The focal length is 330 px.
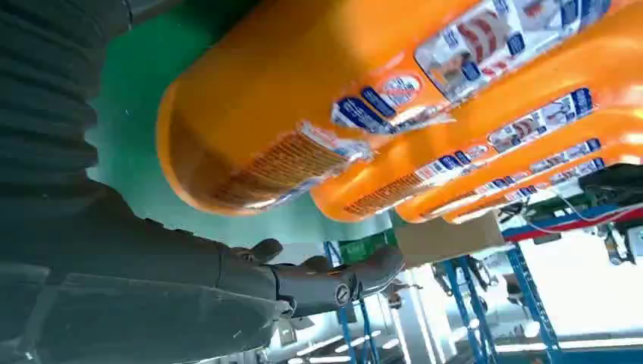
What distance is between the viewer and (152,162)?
0.801 ft

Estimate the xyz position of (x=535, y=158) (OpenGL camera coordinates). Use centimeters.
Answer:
(18.0, 2.2, -27.4)

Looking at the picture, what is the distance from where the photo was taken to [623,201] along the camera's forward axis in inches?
26.55

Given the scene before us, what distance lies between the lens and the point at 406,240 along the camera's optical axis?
2.835ft

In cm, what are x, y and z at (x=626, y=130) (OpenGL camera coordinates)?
(23.4, 4.2, -24.9)

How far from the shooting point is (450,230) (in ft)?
2.666

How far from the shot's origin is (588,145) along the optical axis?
0.264 m

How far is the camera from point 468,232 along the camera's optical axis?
0.791 m

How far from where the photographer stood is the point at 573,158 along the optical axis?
279 mm

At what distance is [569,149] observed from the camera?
265 millimetres

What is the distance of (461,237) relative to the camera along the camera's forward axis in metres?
0.797
